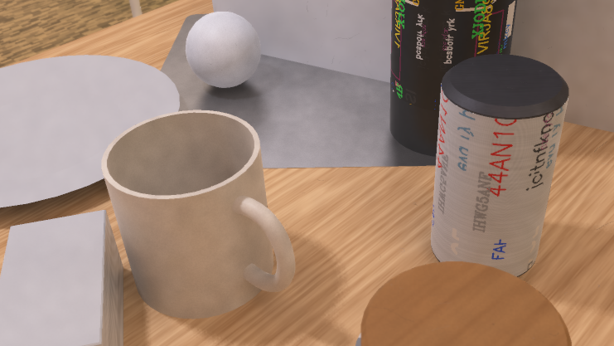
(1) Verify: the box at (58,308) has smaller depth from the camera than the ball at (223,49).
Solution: Yes.
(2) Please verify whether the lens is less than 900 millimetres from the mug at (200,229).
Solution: Yes.
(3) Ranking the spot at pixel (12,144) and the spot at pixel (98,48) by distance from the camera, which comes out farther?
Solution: Farther: the spot at pixel (98,48)
